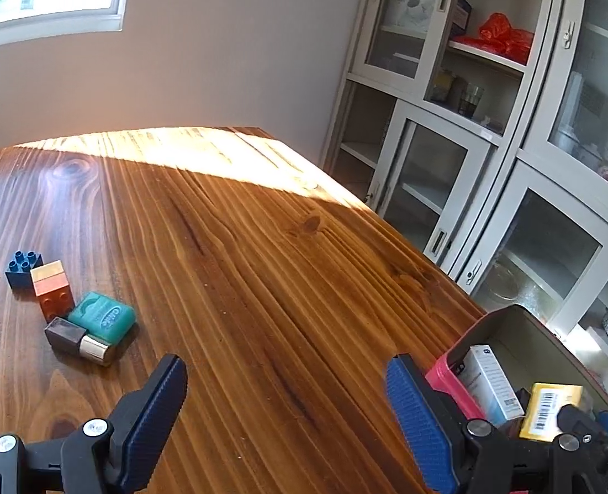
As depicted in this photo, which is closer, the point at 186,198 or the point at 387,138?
the point at 186,198

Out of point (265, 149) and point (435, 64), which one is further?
point (435, 64)

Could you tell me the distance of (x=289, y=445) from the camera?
201mm

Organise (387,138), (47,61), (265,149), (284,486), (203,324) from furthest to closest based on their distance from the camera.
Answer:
(387,138), (47,61), (265,149), (203,324), (284,486)

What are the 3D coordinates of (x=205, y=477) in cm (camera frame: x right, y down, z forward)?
(-5.9, 14.1, 16.8)

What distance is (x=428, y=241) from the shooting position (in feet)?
3.928

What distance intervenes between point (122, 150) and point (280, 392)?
51.4 centimetres

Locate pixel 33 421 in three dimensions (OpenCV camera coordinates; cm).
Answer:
(-18.2, 11.6, 15.3)

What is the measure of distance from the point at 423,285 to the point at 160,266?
0.995 feet

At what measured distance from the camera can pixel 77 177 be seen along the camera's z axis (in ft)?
1.395

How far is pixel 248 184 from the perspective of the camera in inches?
20.27

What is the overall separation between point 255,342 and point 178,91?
1.133 metres

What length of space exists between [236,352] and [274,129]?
1.295 m

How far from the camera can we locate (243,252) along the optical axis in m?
0.369

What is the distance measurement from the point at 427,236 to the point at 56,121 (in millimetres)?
1444

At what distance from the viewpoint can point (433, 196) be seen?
1.209 meters

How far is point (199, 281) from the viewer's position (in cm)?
31.3

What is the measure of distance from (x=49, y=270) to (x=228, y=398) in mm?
186

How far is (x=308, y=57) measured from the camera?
1.281 meters

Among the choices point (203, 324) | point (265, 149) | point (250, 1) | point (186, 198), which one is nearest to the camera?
point (203, 324)

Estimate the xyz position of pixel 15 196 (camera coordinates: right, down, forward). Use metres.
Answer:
(-0.406, -0.080, 0.350)

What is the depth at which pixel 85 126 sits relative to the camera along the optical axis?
3.174ft
